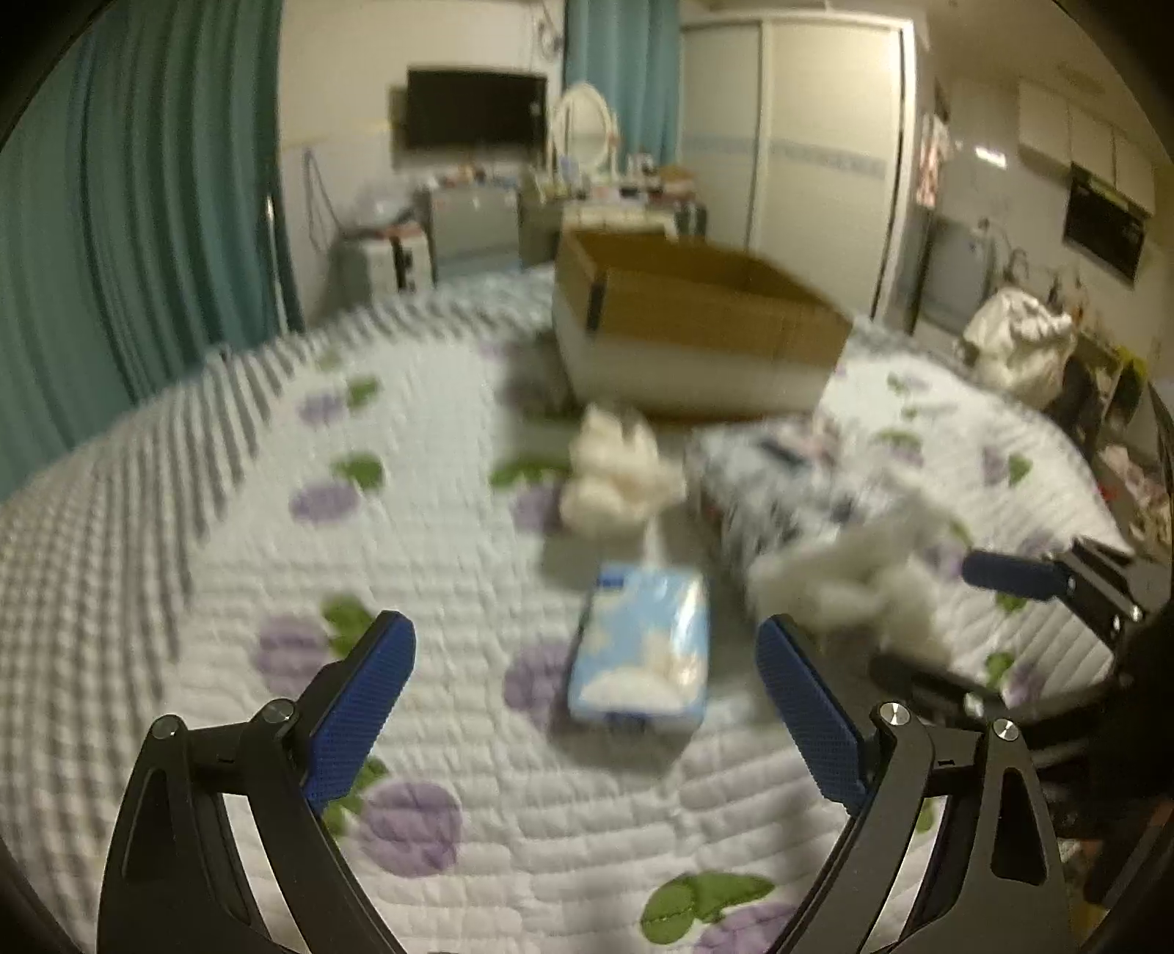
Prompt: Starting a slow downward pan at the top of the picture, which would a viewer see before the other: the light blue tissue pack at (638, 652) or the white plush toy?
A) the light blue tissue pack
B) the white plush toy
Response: B

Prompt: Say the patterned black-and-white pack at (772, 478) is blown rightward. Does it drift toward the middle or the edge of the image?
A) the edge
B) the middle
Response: A

